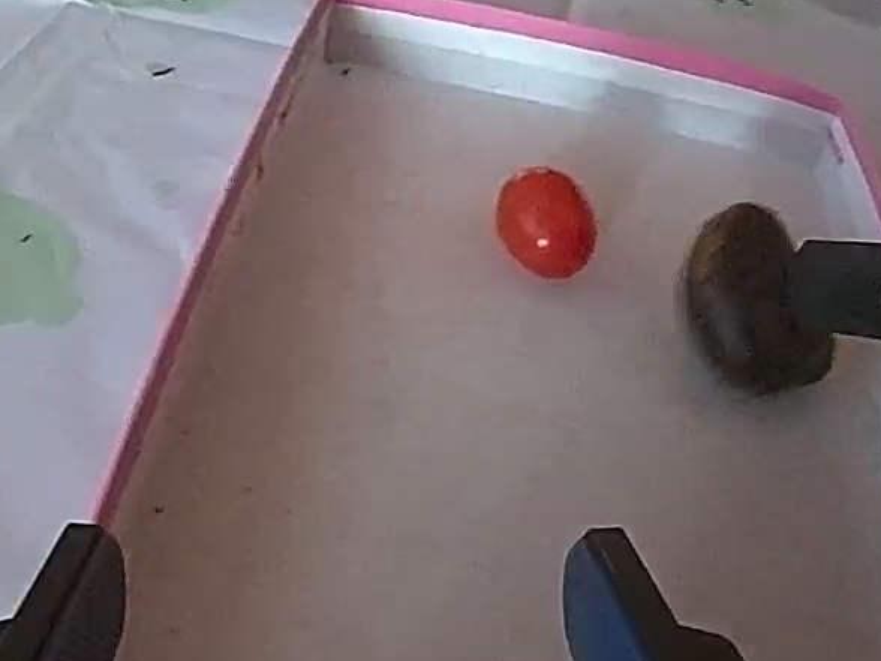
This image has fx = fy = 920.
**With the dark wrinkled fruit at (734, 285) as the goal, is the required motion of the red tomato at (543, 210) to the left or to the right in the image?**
right

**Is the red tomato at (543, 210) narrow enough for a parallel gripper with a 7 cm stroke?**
yes

